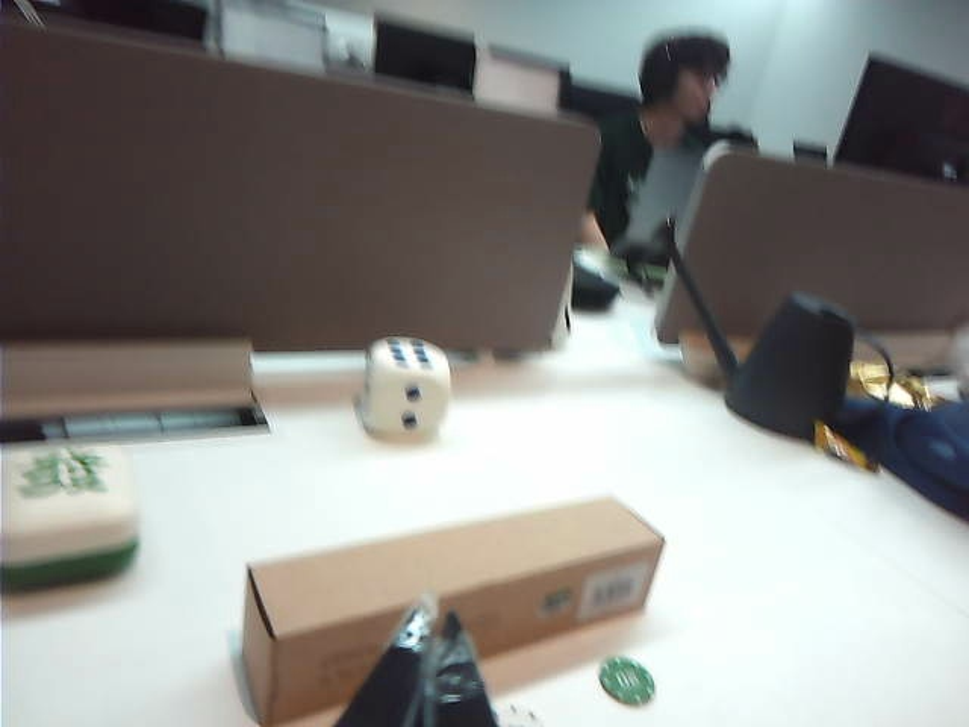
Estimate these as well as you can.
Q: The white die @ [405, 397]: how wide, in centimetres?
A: Measured across, the white die @ [405, 397] comes to 8.6 cm.
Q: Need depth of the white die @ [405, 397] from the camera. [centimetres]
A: The white die @ [405, 397] has a depth from the camera of 69.3 cm.
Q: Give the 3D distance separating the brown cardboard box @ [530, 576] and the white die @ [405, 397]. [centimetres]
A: Measured in 3D, the distance from the brown cardboard box @ [530, 576] to the white die @ [405, 397] is 28.7 cm.
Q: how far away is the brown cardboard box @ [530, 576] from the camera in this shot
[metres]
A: The camera sees the brown cardboard box @ [530, 576] at a depth of 0.452 m.
